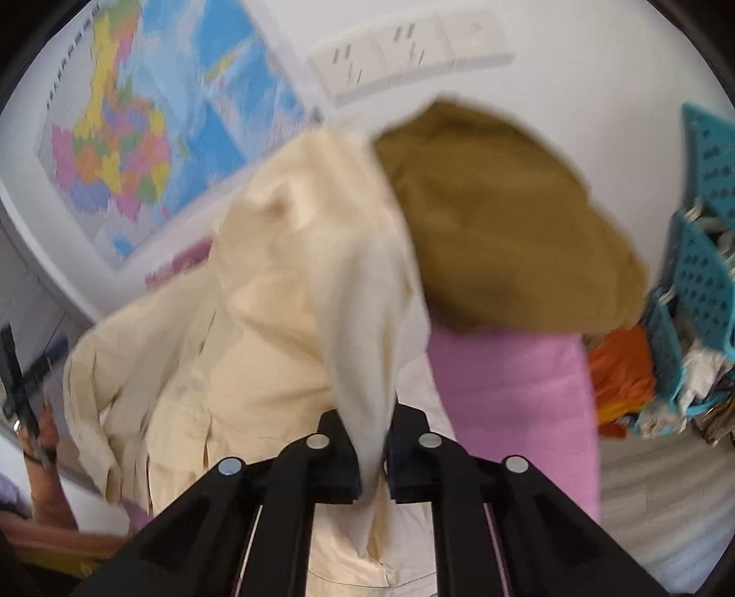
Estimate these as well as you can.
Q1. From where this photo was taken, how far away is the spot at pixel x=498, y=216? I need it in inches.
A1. 8 inches

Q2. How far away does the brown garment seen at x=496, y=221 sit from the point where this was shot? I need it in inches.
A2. 8 inches

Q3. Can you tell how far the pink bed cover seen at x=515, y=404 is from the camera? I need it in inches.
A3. 7 inches

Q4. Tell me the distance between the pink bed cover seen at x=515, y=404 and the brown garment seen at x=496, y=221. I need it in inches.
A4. 6 inches

